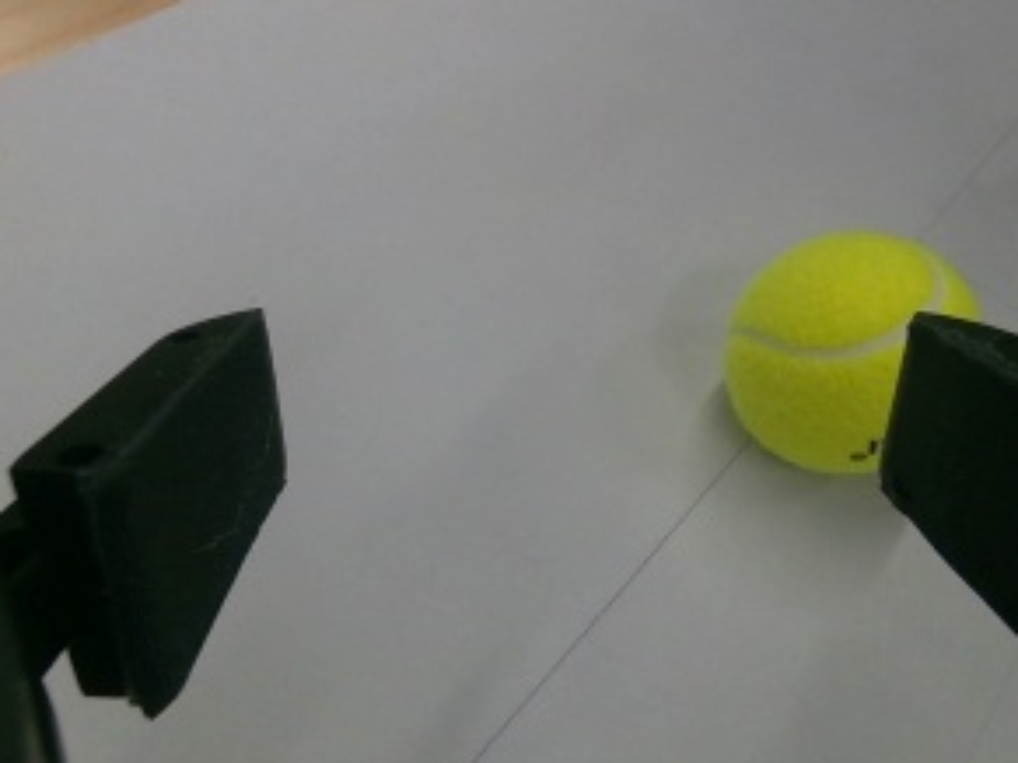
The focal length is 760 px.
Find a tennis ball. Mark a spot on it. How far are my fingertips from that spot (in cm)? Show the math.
Where the fingertips would meet: pixel (568, 387), depth ~ 10.8 cm
Tennis ball: pixel (830, 302), depth ~ 18.7 cm
Ahead = object depth - fingertip depth = 18.7 - 10.8 = 7.9 cm
Right of the fingertips ~ 6.8 cm
Down from the fingertips ~ -2.4 cm
Straight-line distance = sqrt(ahead**2 + right**2 + down**2) = sqrt(7.9**2 + 6.8**2 + (-2.4)**2) = 10.7 cm
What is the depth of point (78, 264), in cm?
24.3
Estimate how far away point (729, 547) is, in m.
0.213
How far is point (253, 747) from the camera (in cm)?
17.3
